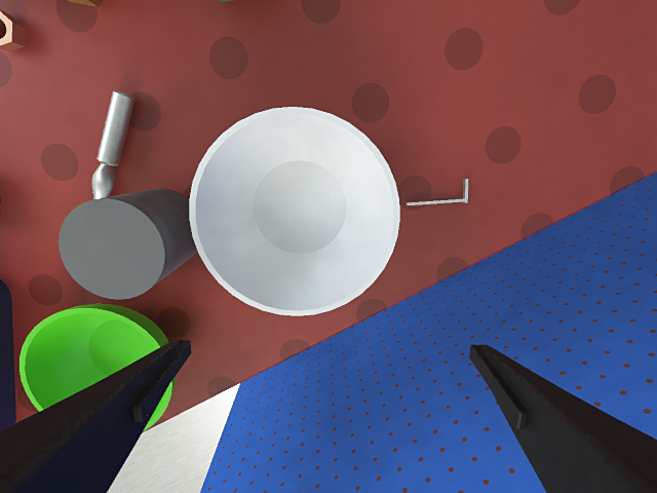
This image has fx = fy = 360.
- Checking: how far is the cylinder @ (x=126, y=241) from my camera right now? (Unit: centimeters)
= 16.2
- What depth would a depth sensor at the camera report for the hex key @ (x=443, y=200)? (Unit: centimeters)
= 21.4
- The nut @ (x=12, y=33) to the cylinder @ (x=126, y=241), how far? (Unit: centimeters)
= 13.1
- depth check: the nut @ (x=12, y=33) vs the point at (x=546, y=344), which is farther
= point at (x=546, y=344)
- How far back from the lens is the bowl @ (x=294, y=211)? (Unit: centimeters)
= 21.3
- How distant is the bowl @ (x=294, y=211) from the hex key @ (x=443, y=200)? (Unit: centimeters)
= 9.0
